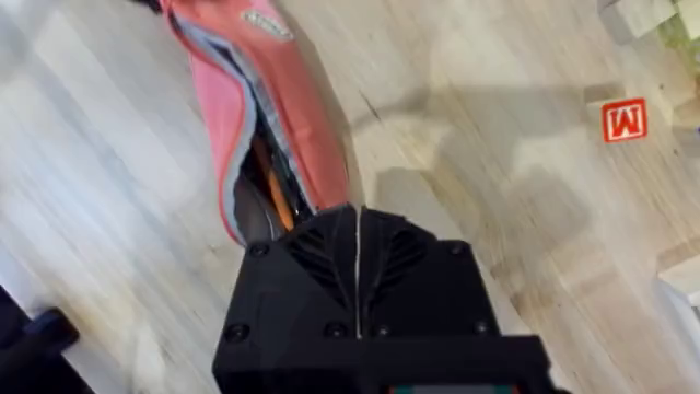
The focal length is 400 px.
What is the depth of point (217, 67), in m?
0.268
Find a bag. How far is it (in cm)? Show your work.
Pixel: (276, 148)
Edge pixels: (205, 123), (316, 91)
Span in pixels = √((316 − 205)² + (123 − 91)²) = 116 px
True span ≈ 8.5 cm
Distance from the camera = focal length × true span / span in pixels = 400 × 8.5 / 116 = 29.3 cm
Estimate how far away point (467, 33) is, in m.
0.322
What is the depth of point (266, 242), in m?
0.165
